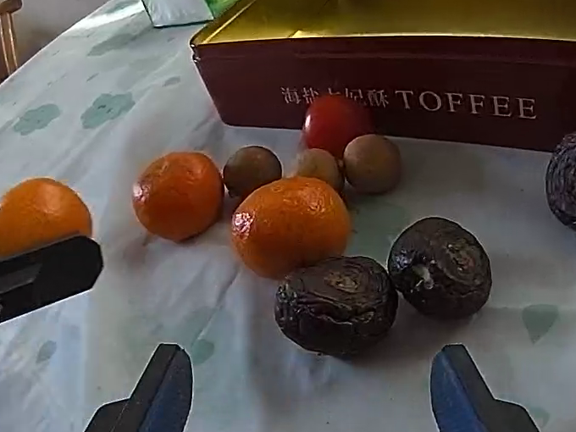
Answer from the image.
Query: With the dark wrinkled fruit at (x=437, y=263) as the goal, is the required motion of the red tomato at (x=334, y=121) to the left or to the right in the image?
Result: right
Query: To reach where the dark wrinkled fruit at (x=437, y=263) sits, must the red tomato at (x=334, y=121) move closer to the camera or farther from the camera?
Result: closer
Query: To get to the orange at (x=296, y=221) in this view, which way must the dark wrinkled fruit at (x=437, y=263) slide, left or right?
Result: left
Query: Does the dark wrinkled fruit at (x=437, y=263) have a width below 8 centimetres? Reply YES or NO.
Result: YES
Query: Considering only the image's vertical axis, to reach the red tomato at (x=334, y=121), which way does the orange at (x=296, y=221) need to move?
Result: up
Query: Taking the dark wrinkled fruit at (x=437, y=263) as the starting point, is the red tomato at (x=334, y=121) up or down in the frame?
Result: up
